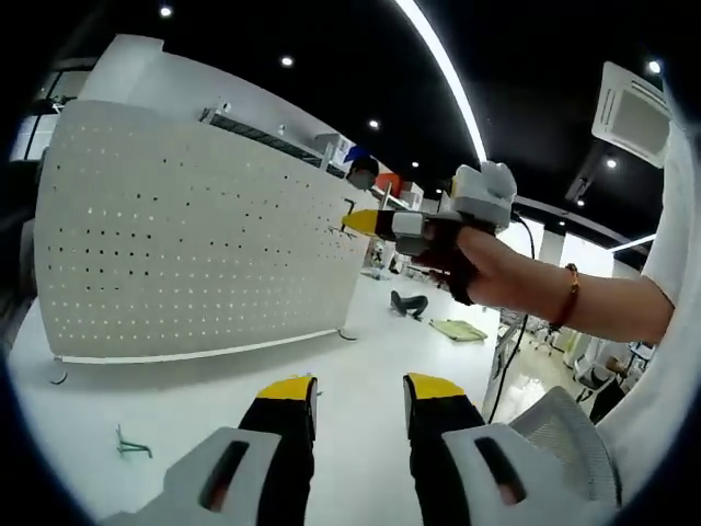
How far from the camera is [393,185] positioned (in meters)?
4.669

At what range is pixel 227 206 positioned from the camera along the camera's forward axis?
302mm

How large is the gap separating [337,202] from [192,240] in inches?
11.96

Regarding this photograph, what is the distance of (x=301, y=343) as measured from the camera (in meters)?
0.503

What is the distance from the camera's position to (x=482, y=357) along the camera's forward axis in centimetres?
66.3

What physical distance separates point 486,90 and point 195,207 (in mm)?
2922

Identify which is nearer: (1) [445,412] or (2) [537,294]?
(1) [445,412]

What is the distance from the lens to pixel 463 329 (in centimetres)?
89.5

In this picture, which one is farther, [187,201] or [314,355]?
[314,355]

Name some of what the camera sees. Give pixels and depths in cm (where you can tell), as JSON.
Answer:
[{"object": "spare green hook", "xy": [130, 446]}, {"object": "white table", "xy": [351, 362], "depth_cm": 48.5}, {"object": "white perforated mounting plate", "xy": [197, 252], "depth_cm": 28.5}, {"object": "thin hook", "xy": [351, 209]}]

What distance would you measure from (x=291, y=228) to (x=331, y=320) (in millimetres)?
284

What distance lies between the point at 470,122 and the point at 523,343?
414.7 centimetres

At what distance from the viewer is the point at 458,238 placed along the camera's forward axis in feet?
0.683

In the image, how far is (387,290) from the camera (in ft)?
4.360

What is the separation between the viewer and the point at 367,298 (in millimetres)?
1047

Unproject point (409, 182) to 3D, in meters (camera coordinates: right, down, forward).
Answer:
(1.213, -1.966, 4.934)

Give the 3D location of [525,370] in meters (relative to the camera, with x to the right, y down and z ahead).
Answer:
(2.425, 1.462, 2.420)

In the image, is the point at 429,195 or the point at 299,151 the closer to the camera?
the point at 299,151
